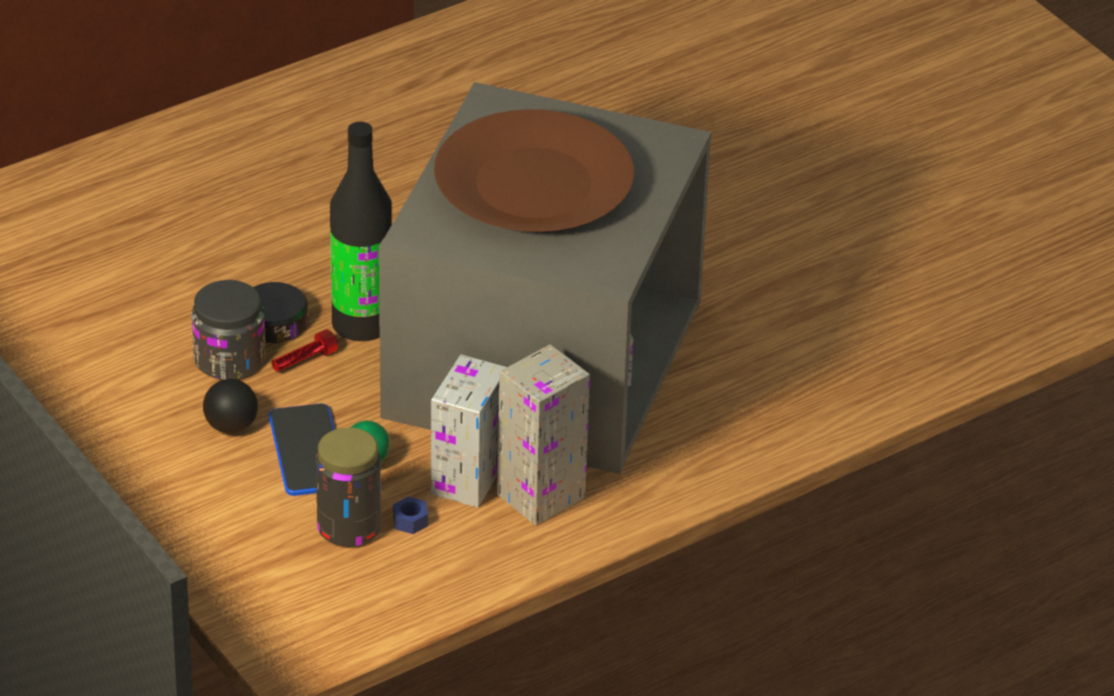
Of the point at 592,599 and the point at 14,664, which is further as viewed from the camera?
the point at 592,599

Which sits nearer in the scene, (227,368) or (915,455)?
(227,368)

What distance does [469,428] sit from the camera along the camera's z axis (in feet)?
14.801

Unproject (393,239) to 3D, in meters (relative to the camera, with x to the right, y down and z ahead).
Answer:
(-0.191, -0.127, 4.543)

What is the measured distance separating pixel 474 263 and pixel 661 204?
0.249 m

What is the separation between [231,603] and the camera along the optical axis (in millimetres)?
4454

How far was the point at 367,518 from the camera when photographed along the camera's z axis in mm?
4504

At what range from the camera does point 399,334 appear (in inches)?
181.49

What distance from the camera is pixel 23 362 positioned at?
4.769 m

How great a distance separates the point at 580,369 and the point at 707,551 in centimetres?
130.7

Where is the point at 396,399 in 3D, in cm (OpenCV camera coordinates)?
(-19.3, 6.2, 467.7)

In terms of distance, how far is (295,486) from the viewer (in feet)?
15.076

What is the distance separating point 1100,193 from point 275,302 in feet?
3.615

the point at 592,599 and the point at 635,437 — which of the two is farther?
the point at 592,599

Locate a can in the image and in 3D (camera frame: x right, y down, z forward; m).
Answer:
(283, 311), at (-0.338, -0.046, 4.801)

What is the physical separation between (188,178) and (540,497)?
2.613 feet

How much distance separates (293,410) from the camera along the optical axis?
4.700m

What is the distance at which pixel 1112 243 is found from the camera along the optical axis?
500.0 centimetres

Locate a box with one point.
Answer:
[542, 434]
